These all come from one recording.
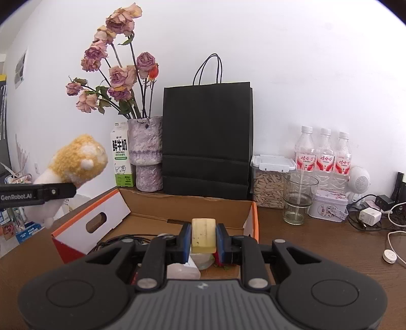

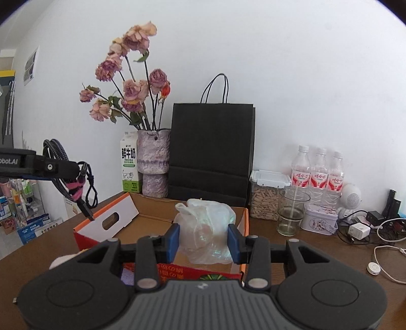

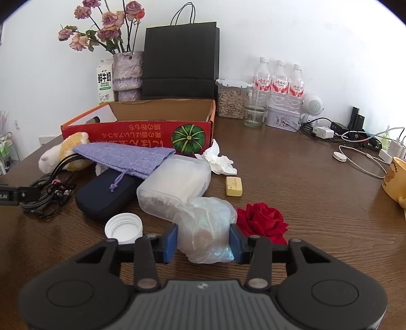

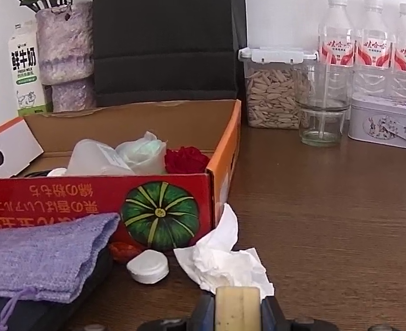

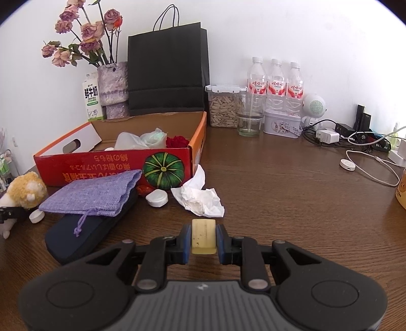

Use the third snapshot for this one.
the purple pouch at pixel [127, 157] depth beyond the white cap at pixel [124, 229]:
6.2 cm.
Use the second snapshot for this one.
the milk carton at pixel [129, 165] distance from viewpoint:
66.2 cm.
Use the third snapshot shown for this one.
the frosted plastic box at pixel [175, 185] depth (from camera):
20.3 cm.
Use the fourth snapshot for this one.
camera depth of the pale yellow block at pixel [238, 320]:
11.4 cm.
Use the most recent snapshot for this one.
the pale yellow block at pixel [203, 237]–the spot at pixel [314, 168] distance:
30.7 cm.
